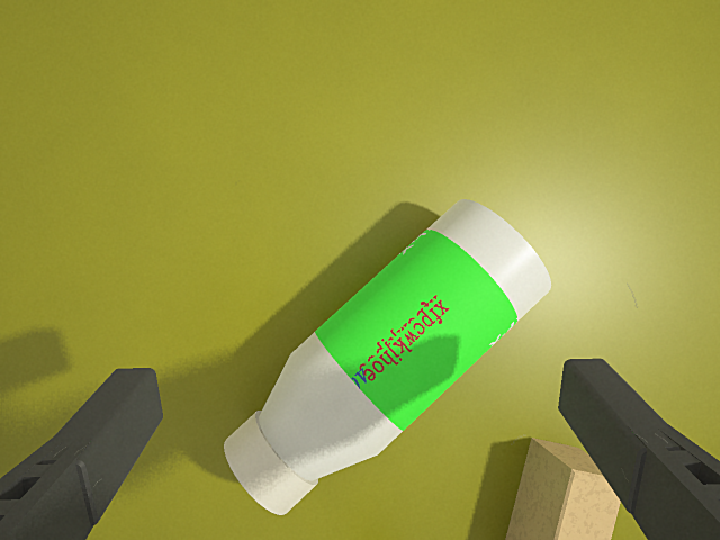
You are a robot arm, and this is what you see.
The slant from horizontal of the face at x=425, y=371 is 17°.
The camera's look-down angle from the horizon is 82°.
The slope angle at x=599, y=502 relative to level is 0°.
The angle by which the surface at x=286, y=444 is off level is 28°.
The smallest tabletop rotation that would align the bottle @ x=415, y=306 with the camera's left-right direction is 42°.
